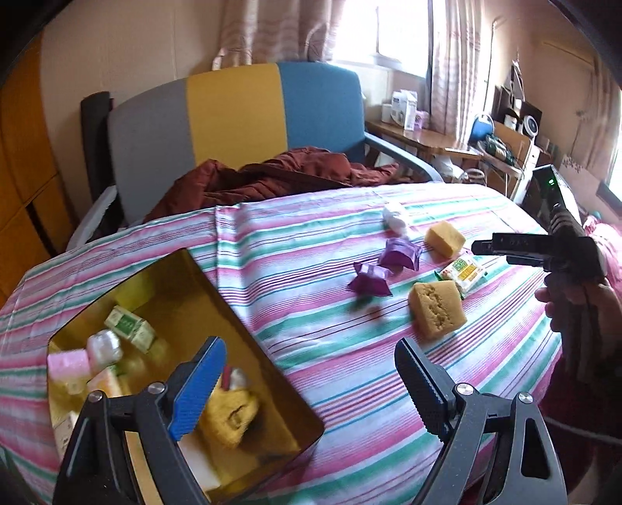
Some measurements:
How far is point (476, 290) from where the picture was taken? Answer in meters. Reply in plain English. From where the picture was taken, point (476, 290) is about 0.310 m away.
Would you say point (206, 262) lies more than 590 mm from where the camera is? nope
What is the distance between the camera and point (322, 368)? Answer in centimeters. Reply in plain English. Relative to the camera, point (322, 368) sits at a depth of 23.1 cm.
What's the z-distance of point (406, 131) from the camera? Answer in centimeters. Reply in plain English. The camera is separated from point (406, 131) by 105.8 cm.
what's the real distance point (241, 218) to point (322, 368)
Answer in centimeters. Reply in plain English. Going straight from point (241, 218) to point (322, 368) covers 32.1 cm.
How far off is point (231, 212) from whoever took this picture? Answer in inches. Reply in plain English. The distance from the camera to point (231, 212) is 18.0 in.
